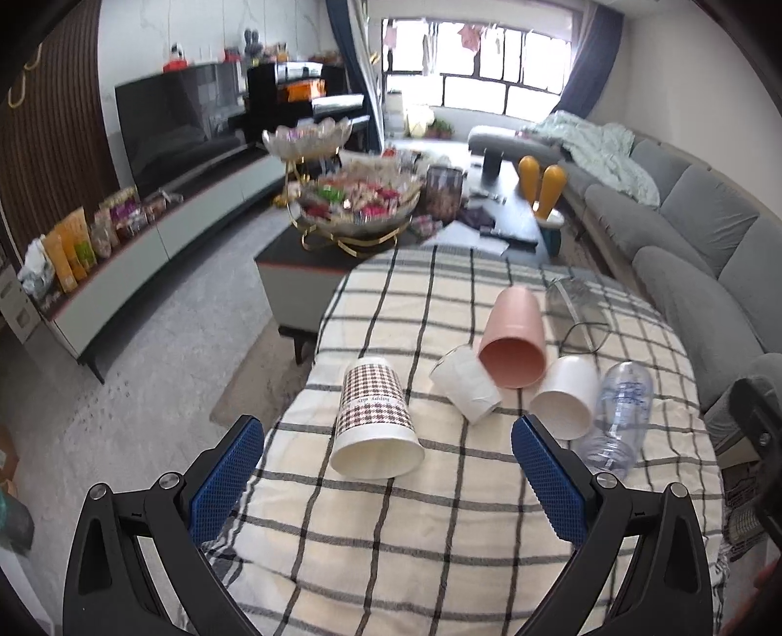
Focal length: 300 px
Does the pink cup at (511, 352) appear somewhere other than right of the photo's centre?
no
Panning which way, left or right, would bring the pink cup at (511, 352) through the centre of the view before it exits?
right
